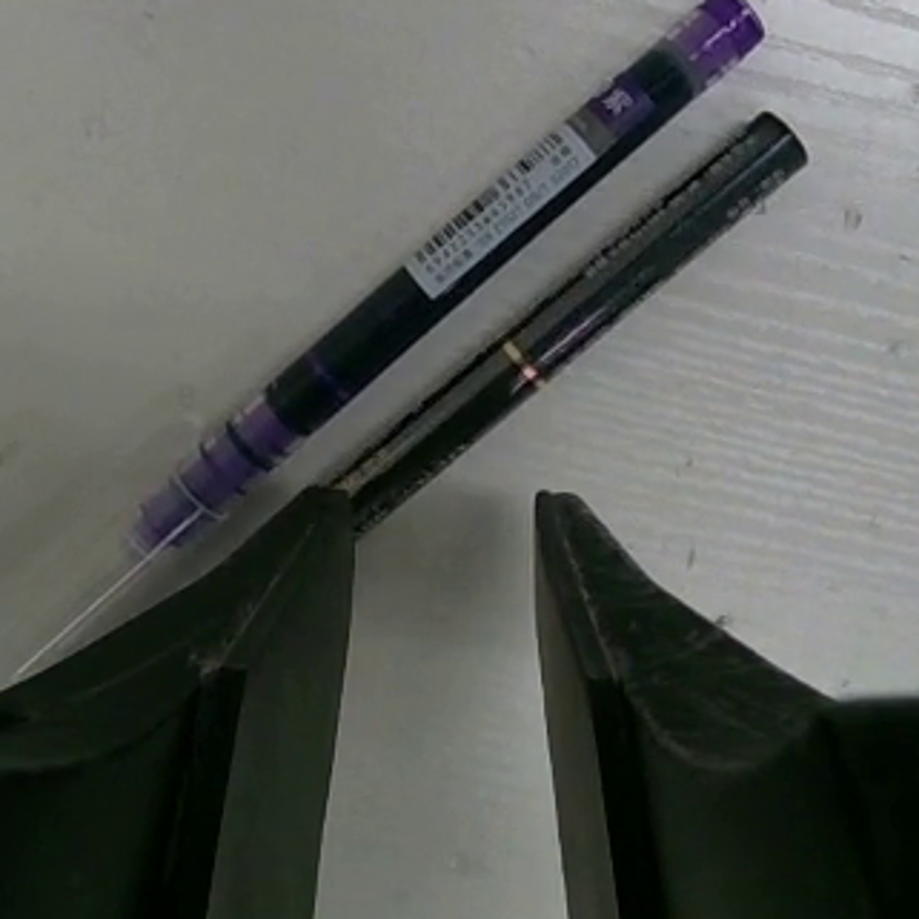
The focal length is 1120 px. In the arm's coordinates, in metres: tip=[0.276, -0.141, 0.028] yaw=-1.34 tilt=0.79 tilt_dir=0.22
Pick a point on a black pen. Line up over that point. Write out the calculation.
Black pen: pixel (765, 158)
Spot straight below the gripper: (443, 489)
Gap right in the image ~ 0.046 m
Gap up in the image ~ 0.048 m
Image right, in the arm's axes = (cos(yaw), sin(yaw)) = (cos(-1.34), sin(-1.34)) = (0.229, -0.973)
Image up, in the arm's axes = (-sin(yaw), cos(yaw)) = (0.973, 0.229)
Move = gap right * image right + gap up * image up = 0.046 * (0.229, -0.973) + 0.048 * (0.973, 0.229) = (0.057, -0.034) m
Target = tip + move = (0.276, -0.141) + (0.057, -0.034) = (0.333, -0.175) m
Length of the move = sqrt(0.057**2 + (-0.034)**2) = 0.066 m
Lined up already (within 0.02 m)? 0.066 >= 0.02, so no
